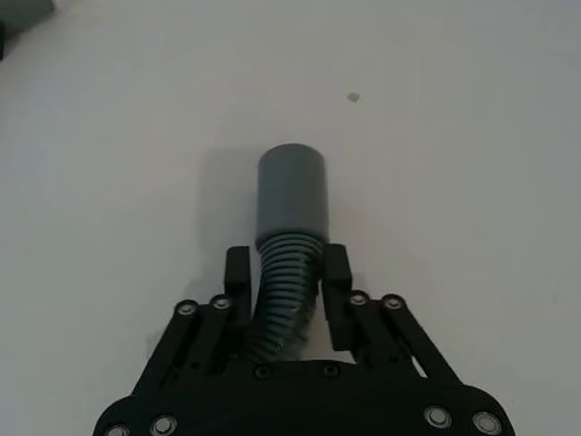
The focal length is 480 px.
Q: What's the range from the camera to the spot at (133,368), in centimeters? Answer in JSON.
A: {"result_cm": 16.4}
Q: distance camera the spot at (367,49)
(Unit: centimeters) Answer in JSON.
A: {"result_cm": 23.3}
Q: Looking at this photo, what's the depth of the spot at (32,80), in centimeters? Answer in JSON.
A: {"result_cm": 21.6}
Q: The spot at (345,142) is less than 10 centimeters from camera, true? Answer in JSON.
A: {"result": false}
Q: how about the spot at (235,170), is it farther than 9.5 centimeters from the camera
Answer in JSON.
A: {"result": true}
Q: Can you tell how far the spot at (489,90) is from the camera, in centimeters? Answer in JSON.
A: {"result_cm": 22.6}
